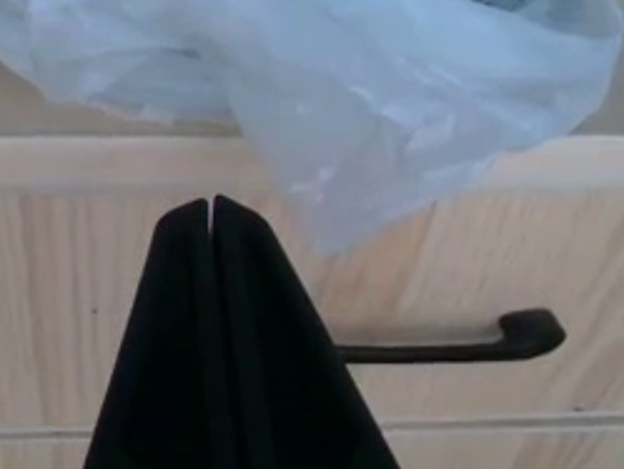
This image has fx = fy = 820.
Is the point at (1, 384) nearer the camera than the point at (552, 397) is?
Yes
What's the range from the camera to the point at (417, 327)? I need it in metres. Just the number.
0.35
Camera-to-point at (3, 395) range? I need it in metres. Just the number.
0.33
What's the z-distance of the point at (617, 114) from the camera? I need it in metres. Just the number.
0.30
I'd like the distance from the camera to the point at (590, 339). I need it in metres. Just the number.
0.37
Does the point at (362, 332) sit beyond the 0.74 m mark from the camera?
No
